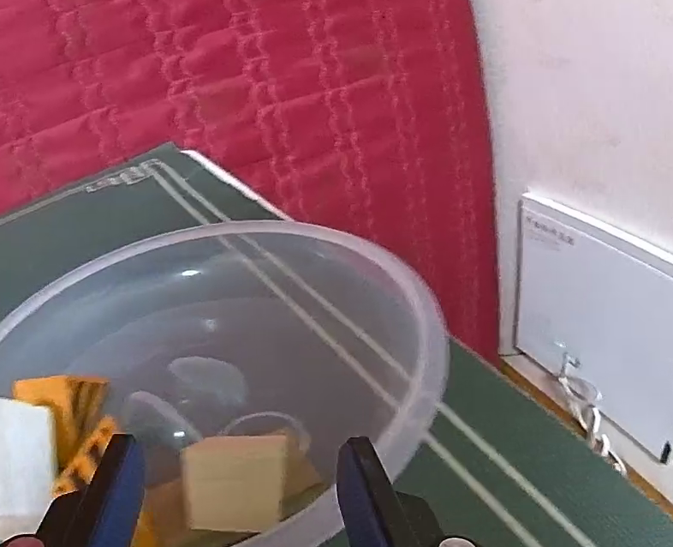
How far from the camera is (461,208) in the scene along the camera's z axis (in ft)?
2.849

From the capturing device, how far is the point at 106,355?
0.259 meters

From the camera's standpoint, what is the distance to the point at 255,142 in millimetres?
652

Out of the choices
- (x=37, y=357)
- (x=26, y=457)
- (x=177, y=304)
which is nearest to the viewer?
(x=26, y=457)

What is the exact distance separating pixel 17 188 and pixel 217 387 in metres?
0.458

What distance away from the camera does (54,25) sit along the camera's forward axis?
484 millimetres

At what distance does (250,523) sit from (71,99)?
543 millimetres

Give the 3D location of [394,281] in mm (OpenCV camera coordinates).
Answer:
(26, 3, 235)

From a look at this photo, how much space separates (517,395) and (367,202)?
1.879 feet

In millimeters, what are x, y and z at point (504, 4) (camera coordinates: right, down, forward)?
(273, -407, 709)

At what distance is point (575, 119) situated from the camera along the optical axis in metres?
0.710

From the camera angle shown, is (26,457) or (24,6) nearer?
(26,457)

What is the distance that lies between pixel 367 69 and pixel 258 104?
0.545 ft

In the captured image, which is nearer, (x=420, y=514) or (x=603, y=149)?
(x=420, y=514)

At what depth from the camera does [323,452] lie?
19.6 cm

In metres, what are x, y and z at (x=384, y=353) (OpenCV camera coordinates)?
(0.022, 0.036, 0.243)

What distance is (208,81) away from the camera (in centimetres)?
59.9

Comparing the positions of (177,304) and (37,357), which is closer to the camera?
(37,357)

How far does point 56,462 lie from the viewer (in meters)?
0.184

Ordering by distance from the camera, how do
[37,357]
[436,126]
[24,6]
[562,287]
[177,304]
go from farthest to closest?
1. [562,287]
2. [436,126]
3. [24,6]
4. [177,304]
5. [37,357]

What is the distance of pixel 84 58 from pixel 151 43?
3.15 inches

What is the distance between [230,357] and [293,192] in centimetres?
47.0

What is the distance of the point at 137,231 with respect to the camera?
411 mm
